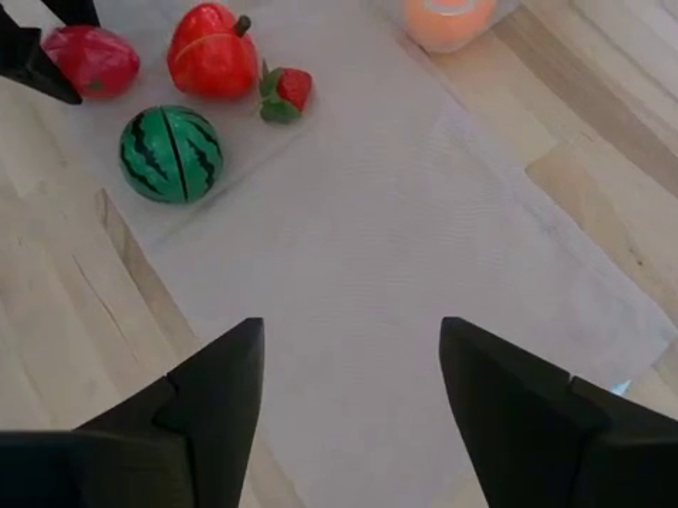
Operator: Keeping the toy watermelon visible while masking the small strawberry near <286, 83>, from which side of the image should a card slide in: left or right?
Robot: right
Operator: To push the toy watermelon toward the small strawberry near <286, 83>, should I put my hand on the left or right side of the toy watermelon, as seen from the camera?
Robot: left
